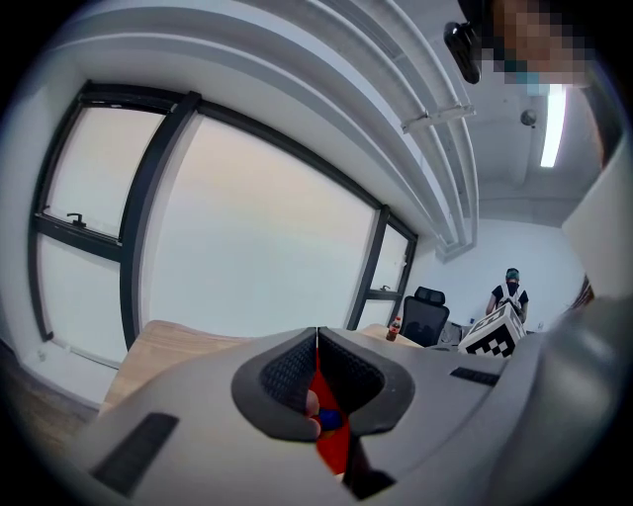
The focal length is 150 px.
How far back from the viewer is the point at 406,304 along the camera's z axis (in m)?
1.47

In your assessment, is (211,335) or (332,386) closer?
(332,386)

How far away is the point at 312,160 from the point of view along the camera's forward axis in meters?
0.89

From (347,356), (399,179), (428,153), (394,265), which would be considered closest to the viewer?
(347,356)

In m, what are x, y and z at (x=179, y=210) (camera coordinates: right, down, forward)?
(-0.697, -0.228, 0.600)

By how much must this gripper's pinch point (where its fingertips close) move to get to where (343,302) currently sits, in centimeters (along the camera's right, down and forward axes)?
(25.8, 38.8, 121.3)

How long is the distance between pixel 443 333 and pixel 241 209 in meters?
2.84

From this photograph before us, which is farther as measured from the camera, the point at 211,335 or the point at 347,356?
the point at 211,335

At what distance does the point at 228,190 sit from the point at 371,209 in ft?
3.90

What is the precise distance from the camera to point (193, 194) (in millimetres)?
623

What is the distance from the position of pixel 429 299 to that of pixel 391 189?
4.130 feet

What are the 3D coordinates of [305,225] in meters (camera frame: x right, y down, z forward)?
(-0.065, -0.198, 0.996)

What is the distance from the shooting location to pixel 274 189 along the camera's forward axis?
84.9 cm

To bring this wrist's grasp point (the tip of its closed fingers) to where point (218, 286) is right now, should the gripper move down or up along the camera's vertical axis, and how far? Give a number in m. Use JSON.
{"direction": "down", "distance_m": 0.124}

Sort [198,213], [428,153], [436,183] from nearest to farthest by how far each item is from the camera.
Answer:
[198,213]
[428,153]
[436,183]

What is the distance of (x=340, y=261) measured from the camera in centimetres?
122.1

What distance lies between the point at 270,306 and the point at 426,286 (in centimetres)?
188.9

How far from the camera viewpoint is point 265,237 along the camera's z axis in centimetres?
86.6

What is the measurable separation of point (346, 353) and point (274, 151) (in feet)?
3.43

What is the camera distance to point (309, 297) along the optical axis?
1097 mm

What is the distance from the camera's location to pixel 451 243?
2.09 metres

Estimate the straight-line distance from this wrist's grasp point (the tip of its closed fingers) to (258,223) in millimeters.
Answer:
830

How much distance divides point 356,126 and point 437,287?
8.958 feet

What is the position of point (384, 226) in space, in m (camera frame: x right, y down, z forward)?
(0.676, -0.275, 1.364)

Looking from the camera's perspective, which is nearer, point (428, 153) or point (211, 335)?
point (211, 335)

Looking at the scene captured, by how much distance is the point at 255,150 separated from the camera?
0.75 m

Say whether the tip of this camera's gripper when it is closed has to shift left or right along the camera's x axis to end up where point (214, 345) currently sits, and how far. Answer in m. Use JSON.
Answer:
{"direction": "left", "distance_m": 0.354}
